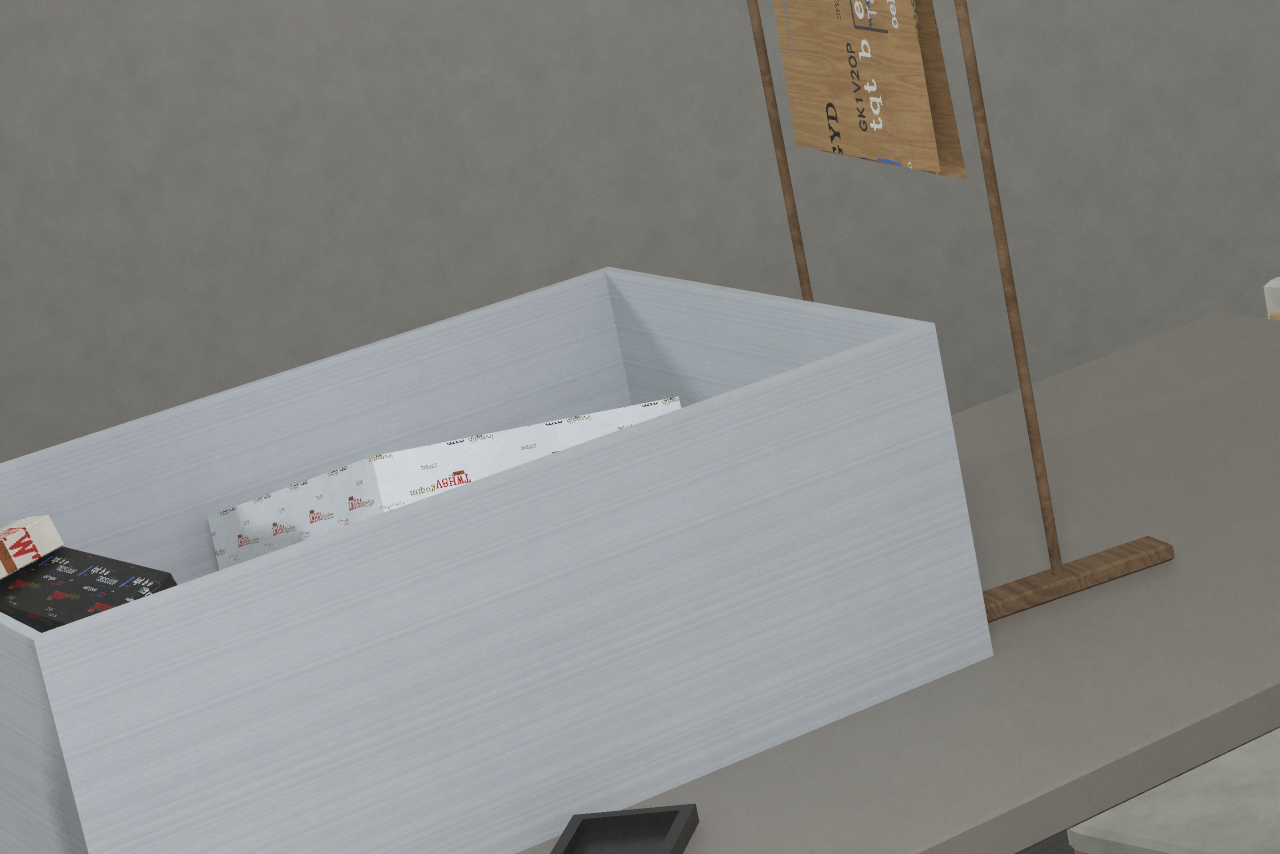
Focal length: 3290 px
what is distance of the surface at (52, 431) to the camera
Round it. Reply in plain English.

About 5.5 m from the camera.

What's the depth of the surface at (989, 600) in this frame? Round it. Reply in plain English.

Somewhere near 2.1 m.

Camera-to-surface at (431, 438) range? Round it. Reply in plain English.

Roughly 2.3 m.

